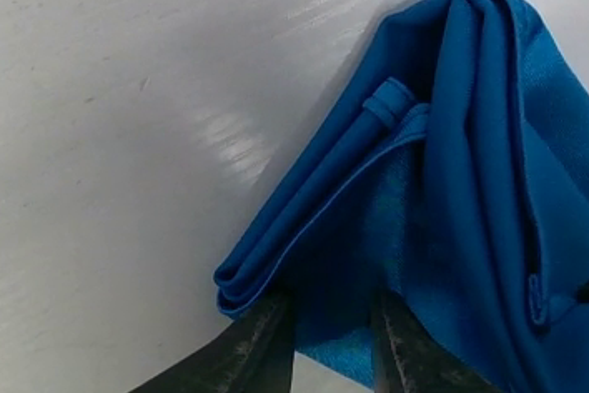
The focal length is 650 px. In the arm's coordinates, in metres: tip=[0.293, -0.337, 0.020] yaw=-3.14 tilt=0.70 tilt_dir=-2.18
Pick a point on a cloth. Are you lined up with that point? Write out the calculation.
Cloth: at (463, 182)
Spot straight below the gripper: (330, 300)
Gap right in the picture ~ 0.023 m
Gap up in the picture ~ 0.030 m
Picture right, in the arm's axes = (cos(yaw), sin(yaw)) = (cos(-3.14), sin(-3.14)) = (-1.000, -0.002)
Picture up, in the arm's axes = (-sin(yaw), cos(yaw)) = (0.002, -1.000)
Move = gap right * picture right + gap up * picture up = 0.023 * (-1.000, -0.002) + 0.030 * (0.002, -1.000) = (-0.023, -0.030) m
Target = tip + move = (0.293, -0.337) + (-0.023, -0.030) = (0.270, -0.367) m
Distance to move = sqrt((-0.023)**2 + (-0.030)**2) = 0.038 m
Lined up (within 0.02 m)? 0.038 >= 0.02, so no
